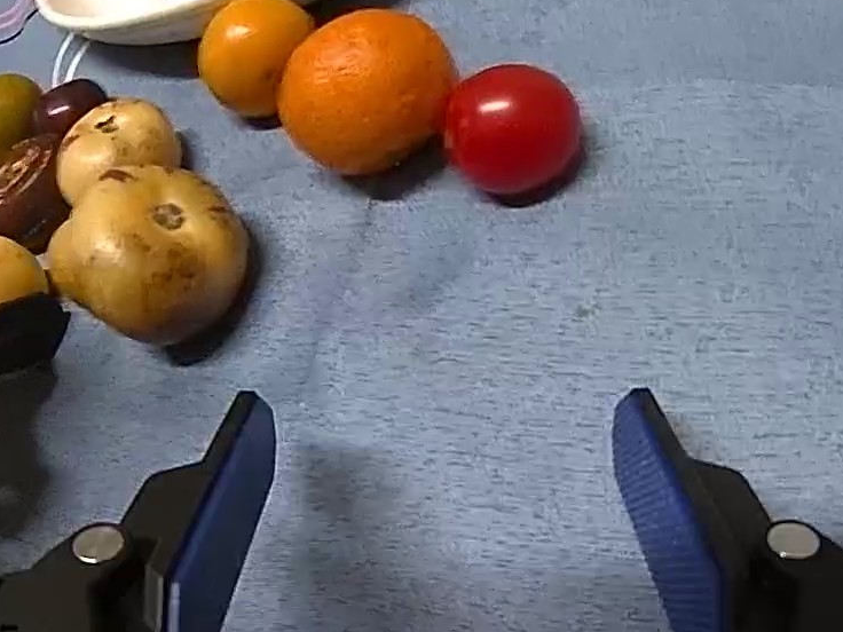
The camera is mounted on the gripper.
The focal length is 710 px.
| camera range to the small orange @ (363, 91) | 16 cm |
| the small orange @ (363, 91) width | 4 cm |
